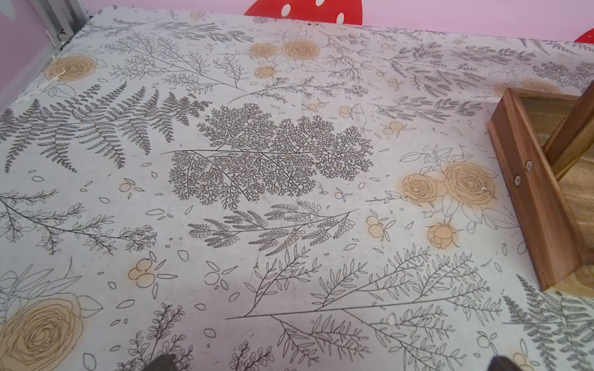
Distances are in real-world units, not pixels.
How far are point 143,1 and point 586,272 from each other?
0.467 metres

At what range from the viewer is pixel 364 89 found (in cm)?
29.9

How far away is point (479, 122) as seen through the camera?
0.263 m

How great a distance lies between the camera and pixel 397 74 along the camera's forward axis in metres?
0.310

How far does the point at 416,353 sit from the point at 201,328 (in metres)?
0.118

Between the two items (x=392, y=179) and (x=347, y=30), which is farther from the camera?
(x=347, y=30)

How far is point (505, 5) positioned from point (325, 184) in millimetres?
342

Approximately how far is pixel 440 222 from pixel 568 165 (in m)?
0.087

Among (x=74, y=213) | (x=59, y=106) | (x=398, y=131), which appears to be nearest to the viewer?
(x=74, y=213)

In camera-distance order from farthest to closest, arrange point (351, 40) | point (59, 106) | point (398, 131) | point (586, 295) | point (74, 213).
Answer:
point (351, 40)
point (59, 106)
point (398, 131)
point (74, 213)
point (586, 295)

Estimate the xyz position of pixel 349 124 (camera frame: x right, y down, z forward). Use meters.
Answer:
(0.047, -0.049, 0.270)

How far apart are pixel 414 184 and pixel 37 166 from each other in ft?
0.908

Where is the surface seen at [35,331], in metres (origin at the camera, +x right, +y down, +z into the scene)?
(-0.136, 0.072, 0.185)

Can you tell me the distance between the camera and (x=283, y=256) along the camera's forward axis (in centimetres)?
20.0

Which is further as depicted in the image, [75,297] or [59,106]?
[59,106]

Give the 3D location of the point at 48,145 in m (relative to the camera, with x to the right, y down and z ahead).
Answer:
(-0.187, -0.029, 0.270)

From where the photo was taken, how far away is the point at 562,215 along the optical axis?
162 mm

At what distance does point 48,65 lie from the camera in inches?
13.27

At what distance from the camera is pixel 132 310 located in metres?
0.188

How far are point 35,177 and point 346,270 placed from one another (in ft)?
0.750

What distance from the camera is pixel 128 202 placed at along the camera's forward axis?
0.763 ft

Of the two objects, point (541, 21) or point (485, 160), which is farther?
point (541, 21)

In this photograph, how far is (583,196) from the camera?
0.207 metres
